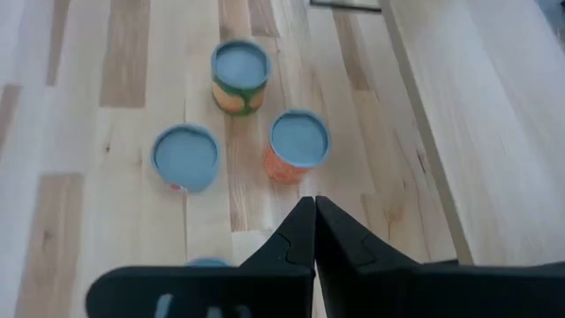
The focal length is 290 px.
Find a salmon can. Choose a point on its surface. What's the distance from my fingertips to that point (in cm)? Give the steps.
Where the fingertips would meet: at (314, 211), depth: about 10.9 cm
Salmon can: at (297, 151), depth: about 29.0 cm
Forward = object depth - fingertip depth = 29.0 - 10.9 = 18.1 cm
Right of the fingertips: about 0.0 cm
Down from the fingertips: about -2.9 cm
Distance = sqrt(forward^2 + right^2 + down^2) = sqrt(18.1^2 + 0.0^2 + (-2.9)^2) = 18.3 cm
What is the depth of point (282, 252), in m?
0.07
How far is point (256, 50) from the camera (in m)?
0.32
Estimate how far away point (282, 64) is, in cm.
39.1
